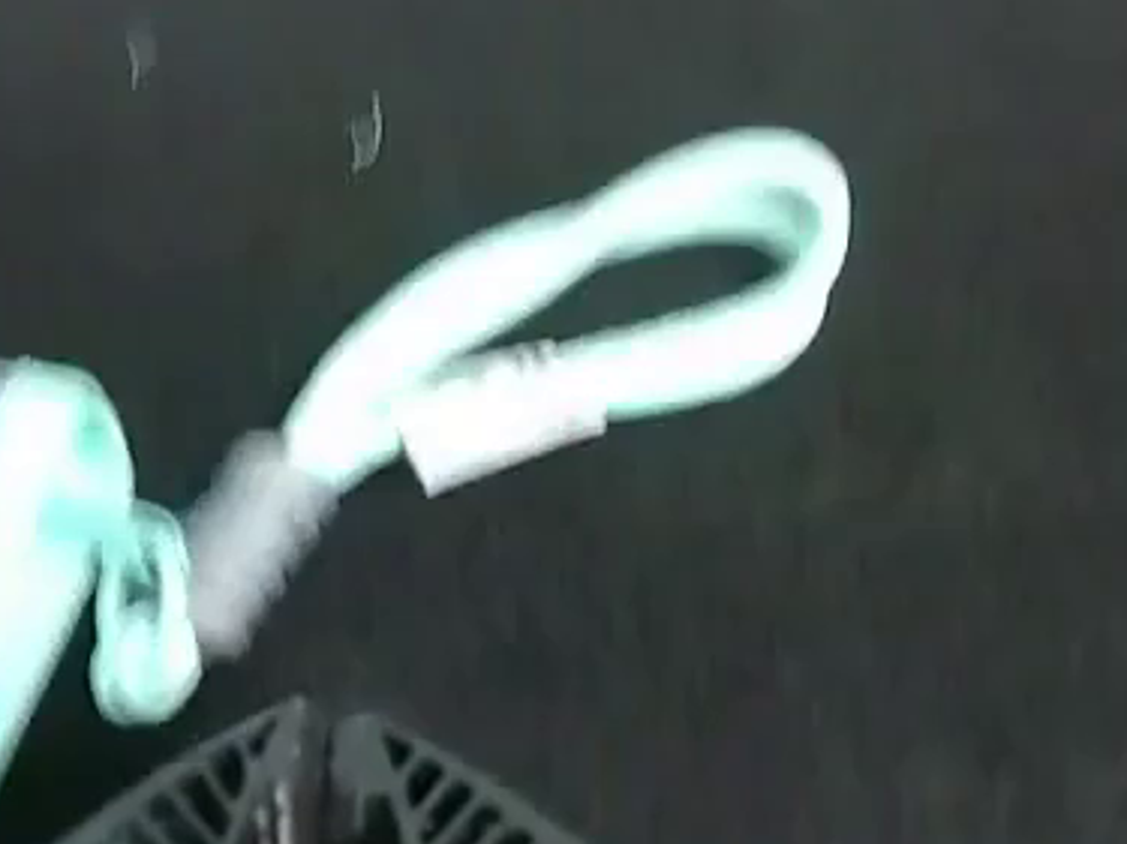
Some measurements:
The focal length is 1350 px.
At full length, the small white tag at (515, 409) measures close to 0.030 m.
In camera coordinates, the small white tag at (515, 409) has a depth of 0.225 m.
